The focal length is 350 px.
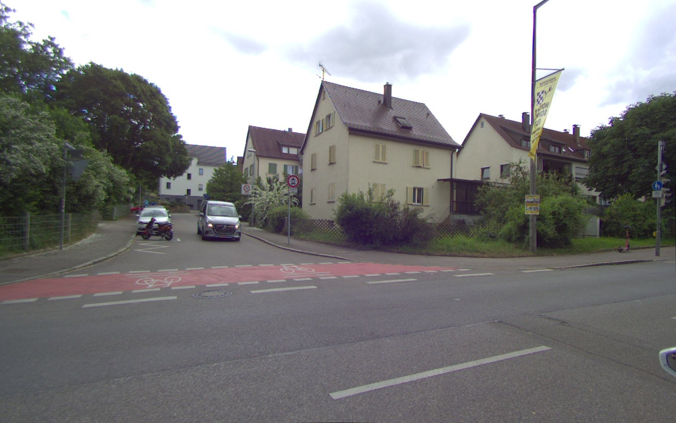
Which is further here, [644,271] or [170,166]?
[170,166]

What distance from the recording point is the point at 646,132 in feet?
77.2

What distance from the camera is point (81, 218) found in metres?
15.4

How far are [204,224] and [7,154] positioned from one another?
835cm

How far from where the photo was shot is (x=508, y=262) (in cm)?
1271

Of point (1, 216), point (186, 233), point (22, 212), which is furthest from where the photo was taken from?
point (186, 233)

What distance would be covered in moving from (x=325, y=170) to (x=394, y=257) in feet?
51.2

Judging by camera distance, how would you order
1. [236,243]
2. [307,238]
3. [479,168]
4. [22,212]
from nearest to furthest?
[22,212]
[236,243]
[307,238]
[479,168]

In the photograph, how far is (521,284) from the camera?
26.2 ft

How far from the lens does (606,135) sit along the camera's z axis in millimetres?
26275

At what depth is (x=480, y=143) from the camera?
37.1m

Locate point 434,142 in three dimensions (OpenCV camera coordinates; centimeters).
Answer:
(755, -554, 2784)

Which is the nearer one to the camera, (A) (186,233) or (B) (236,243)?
(B) (236,243)

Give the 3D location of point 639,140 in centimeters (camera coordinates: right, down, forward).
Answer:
(2051, -487, 2377)

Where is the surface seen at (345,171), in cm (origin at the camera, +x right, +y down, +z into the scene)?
(32, -289, 2465)

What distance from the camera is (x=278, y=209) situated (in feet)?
72.5

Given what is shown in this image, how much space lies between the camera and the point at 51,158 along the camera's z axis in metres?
11.8

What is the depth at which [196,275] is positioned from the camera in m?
8.73

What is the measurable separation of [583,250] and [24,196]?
74.1ft

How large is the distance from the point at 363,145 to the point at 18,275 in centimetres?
2039

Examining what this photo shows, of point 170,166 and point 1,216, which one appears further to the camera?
point 170,166

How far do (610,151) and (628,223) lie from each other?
6141 millimetres

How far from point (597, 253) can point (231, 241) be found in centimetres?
1617
